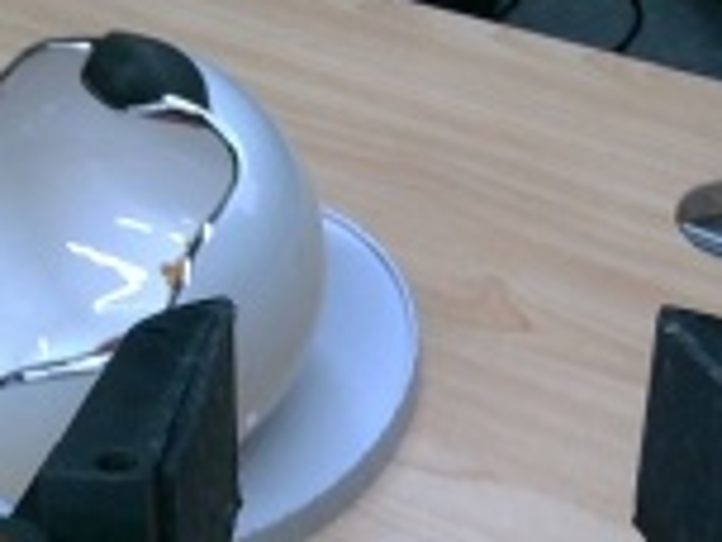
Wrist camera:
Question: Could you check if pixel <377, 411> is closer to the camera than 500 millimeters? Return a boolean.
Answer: True

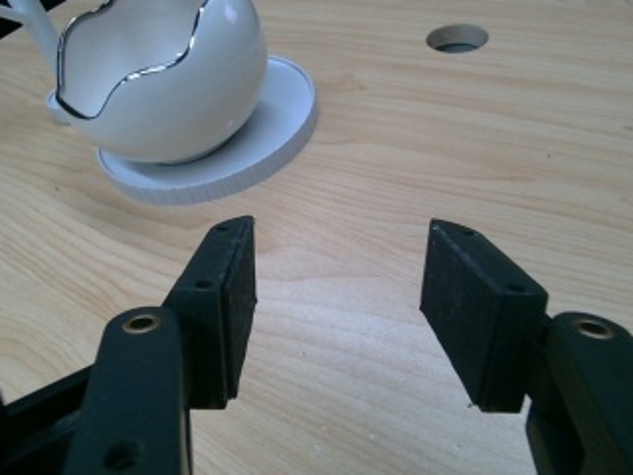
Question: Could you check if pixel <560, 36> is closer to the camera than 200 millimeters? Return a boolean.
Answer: False

